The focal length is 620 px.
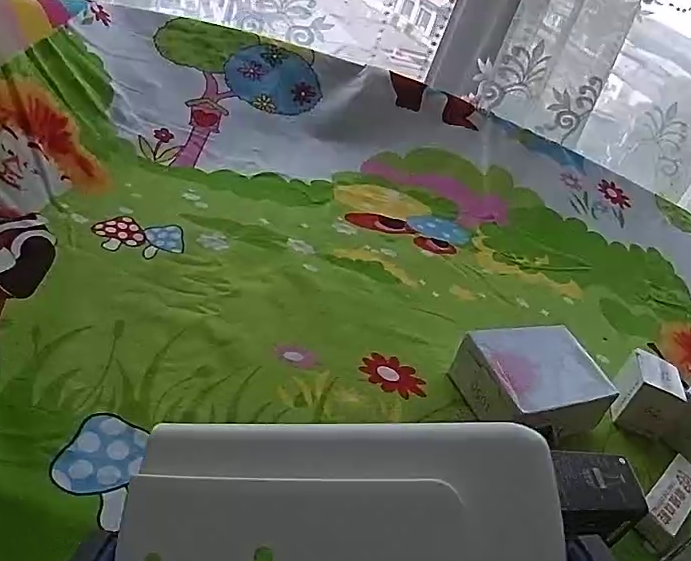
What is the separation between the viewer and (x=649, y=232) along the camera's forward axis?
2.094 feet

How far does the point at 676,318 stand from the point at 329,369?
392mm

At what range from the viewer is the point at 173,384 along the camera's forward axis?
30.3cm

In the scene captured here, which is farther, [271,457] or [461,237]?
[461,237]

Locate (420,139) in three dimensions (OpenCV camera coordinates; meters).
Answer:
(0.075, -0.144, 0.613)

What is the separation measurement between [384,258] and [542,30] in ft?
1.23

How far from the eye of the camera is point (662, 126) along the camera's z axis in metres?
0.67

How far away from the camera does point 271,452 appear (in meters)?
0.11

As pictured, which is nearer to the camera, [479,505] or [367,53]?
[479,505]

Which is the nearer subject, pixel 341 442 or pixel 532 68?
pixel 341 442

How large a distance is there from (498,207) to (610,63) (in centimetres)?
24.7

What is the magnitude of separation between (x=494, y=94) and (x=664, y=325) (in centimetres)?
31.6

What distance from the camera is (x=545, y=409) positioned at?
0.32 m

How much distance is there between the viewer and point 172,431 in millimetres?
118

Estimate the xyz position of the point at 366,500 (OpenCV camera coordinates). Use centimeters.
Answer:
(0.4, 3.8, 10.1)

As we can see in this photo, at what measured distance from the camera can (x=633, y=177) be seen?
0.70 meters

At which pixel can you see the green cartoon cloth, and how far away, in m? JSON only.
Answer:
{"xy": [204, 329], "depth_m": 0.341}

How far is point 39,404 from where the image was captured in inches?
10.34
